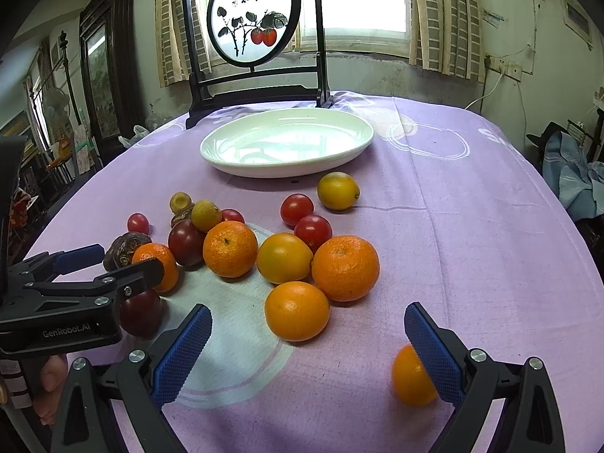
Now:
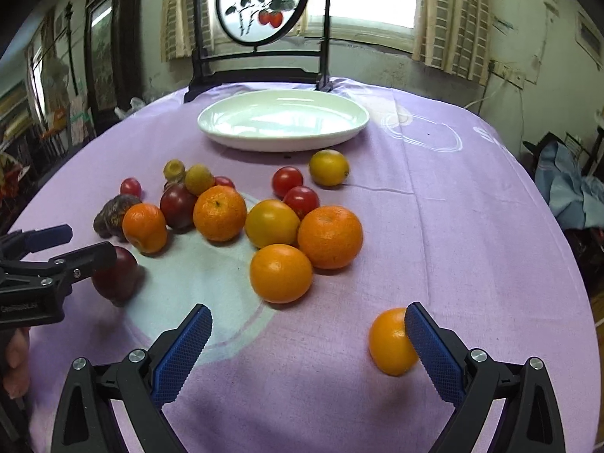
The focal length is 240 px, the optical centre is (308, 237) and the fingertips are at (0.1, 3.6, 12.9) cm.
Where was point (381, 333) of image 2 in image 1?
[403, 364]
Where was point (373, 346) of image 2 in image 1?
[396, 379]
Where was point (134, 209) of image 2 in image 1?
[142, 250]
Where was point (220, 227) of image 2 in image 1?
[231, 266]
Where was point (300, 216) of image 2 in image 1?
[312, 248]
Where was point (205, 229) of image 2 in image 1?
[216, 267]
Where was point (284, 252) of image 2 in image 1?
[299, 290]
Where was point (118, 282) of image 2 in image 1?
[142, 317]
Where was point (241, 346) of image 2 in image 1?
[261, 386]
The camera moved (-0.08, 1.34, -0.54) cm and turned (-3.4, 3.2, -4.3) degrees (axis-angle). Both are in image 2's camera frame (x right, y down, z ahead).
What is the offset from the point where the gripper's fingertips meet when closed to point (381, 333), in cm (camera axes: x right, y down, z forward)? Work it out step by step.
Same point in image 1: (403, 364)
Lens distortion: too large to triangulate
Depth by eye ≈ 11.9 cm
Right of the camera ≈ 3.9 cm
Down from the camera ≈ 5.2 cm
From the fingertips = (right, down, depth) - fingertips = (3.9, 5.2, 11.9) - (0.1, 3.6, 12.9) = (3.8, 1.6, -1.0) cm
If I closed now, would that point be between the fingertips? maybe
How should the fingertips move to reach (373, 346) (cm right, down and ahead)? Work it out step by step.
Same point in image 1: (396, 379)
Lens distortion: too large to triangulate
Depth by eye ≈ 12.0 cm
Right of the camera ≈ 3.6 cm
Down from the camera ≈ 6.0 cm
From the fingertips = (right, down, depth) - fingertips = (3.6, 6.0, 12.0) - (0.1, 3.6, 12.9) = (3.5, 2.4, -0.9) cm
If I closed now, would that point be between the fingertips? no
